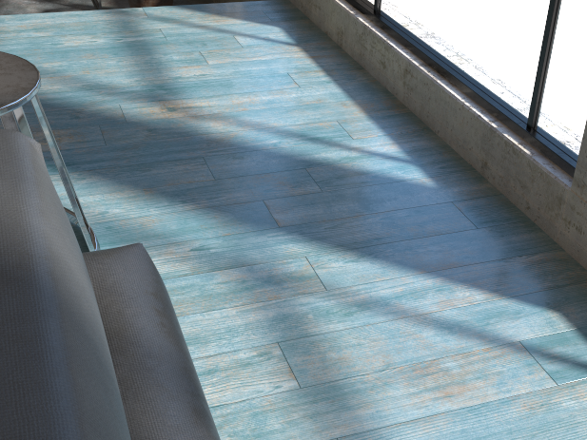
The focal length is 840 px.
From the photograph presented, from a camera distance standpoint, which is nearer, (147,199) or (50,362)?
(50,362)

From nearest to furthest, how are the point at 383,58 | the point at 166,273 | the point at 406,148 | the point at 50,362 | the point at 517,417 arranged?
the point at 50,362 < the point at 517,417 < the point at 166,273 < the point at 406,148 < the point at 383,58

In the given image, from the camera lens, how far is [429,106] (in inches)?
114

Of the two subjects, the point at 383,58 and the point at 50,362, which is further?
the point at 383,58

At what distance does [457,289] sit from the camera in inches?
81.7

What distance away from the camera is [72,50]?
3481 mm

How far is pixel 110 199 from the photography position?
2.43 meters

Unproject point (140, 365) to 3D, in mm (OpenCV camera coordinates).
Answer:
(-221, 210, 1222)

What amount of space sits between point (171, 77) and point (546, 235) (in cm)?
161

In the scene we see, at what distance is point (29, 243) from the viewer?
3.09 feet

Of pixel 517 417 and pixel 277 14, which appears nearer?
pixel 517 417

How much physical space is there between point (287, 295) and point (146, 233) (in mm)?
467

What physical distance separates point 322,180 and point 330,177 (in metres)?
0.03

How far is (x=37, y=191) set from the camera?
1066 mm

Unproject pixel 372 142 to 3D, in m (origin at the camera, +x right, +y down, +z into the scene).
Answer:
(0.26, -0.26, 2.81)

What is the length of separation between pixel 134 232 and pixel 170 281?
0.26 meters

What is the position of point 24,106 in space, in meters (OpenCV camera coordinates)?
(-0.92, -0.39, 2.98)

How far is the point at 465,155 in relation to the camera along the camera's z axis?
2.71 metres

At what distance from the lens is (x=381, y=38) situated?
3.22m

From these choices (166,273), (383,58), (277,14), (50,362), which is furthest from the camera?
(277,14)

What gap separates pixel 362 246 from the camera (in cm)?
224

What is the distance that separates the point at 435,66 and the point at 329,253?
1023mm

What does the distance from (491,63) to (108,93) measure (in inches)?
53.8
